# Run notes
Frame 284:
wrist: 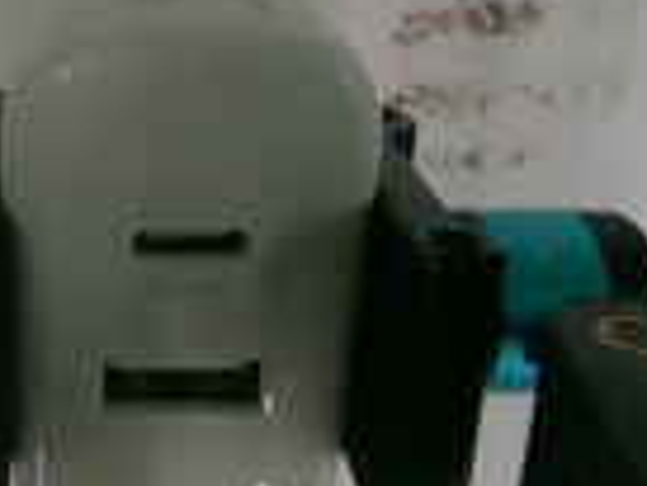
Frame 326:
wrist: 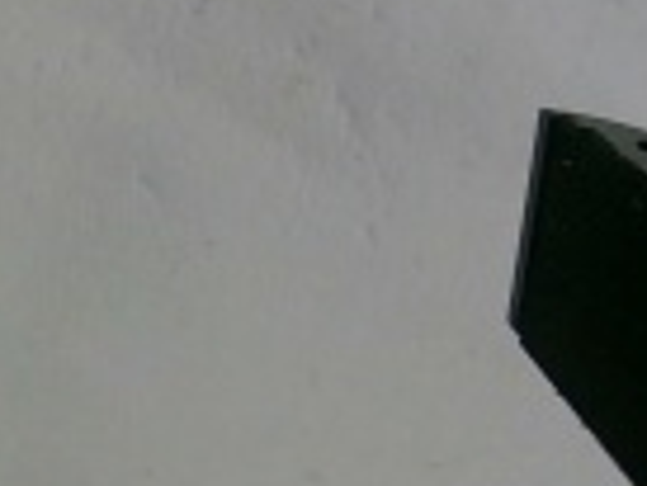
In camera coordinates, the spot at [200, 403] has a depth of 24.2 centimetres.
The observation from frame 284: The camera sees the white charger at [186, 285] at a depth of 8.6 centimetres.
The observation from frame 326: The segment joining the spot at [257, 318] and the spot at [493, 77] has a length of 7.4 centimetres.
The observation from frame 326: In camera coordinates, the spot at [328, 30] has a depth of 22.9 centimetres.
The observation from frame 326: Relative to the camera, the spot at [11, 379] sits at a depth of 23.1 centimetres.
